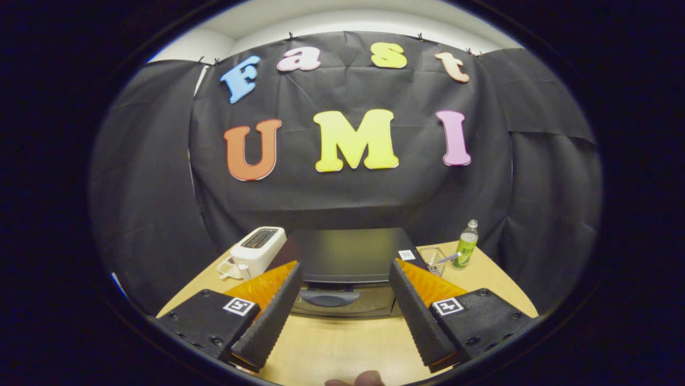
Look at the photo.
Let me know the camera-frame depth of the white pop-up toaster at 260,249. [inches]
~16.7 in.
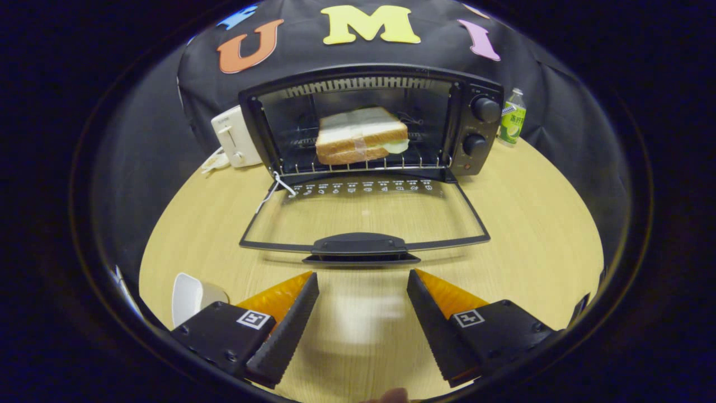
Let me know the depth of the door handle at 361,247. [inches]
~6.6 in.
